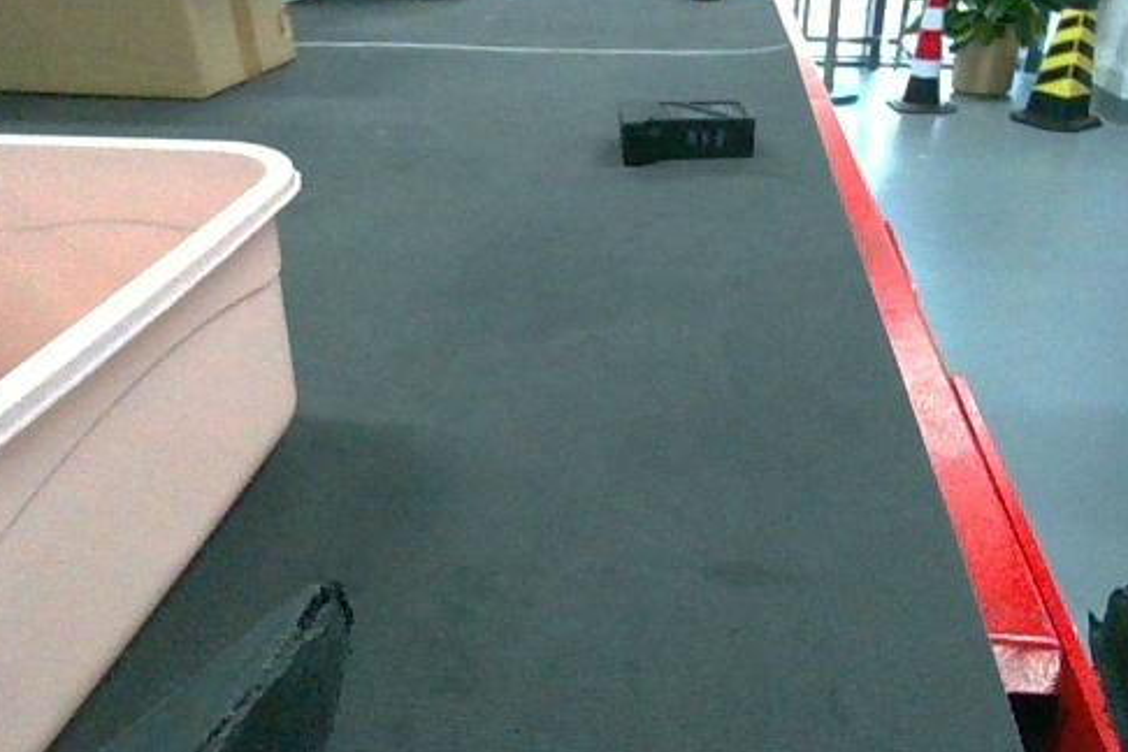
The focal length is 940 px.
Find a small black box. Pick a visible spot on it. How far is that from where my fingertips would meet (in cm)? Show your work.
Where the fingertips would meet: at (711, 614), depth ≈ 10.1 cm
Small black box: at (685, 133), depth ≈ 94.2 cm
Ahead = object depth − fingertip depth = 94.2 − 10.1 = 84.1 cm
Right of the fingertips ≈ 4.9 cm
Down from the fingertips ≈ -29.5 cm
Distance = √(ahead² + right² + down²) = √(84.1² + 4.9² + (-29.5)²) = 89.3 cm
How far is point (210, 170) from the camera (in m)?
0.47
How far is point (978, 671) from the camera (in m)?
0.37
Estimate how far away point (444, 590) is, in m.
0.41
